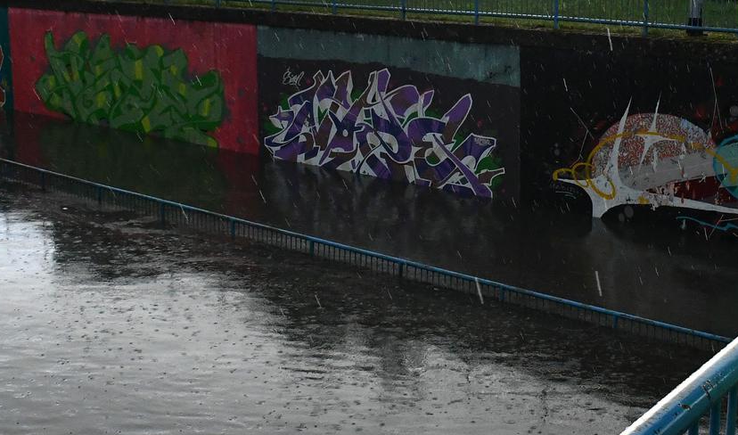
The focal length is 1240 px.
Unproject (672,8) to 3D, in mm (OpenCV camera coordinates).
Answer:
(4735, -3270, 18834)

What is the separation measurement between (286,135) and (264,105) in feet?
2.96

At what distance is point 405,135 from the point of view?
22.6 meters

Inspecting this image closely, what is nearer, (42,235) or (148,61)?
(42,235)

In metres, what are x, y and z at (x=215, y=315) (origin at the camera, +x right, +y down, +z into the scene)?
(-1.97, 1.26, 16.53)

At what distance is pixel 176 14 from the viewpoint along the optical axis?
2732 cm

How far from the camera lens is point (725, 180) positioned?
1778 cm

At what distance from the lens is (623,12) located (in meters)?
19.3

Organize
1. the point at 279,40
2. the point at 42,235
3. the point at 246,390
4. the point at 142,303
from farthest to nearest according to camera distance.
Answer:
the point at 279,40 > the point at 42,235 > the point at 142,303 > the point at 246,390

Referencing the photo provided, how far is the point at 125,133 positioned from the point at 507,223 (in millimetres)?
12277

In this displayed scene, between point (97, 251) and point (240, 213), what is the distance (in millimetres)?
2543

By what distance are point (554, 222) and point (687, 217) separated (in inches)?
90.2

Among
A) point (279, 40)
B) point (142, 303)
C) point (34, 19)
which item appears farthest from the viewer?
point (34, 19)

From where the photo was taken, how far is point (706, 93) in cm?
1787

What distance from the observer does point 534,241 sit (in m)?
18.7

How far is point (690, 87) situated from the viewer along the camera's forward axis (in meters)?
18.1

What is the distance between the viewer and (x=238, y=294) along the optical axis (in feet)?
56.8

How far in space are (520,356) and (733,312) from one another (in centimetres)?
280

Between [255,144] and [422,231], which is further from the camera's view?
[255,144]

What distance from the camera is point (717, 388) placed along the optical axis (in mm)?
2543

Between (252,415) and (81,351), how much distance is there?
311cm

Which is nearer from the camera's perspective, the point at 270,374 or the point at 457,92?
the point at 270,374

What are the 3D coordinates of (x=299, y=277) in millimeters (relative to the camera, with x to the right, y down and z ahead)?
(-975, 849, 17924)
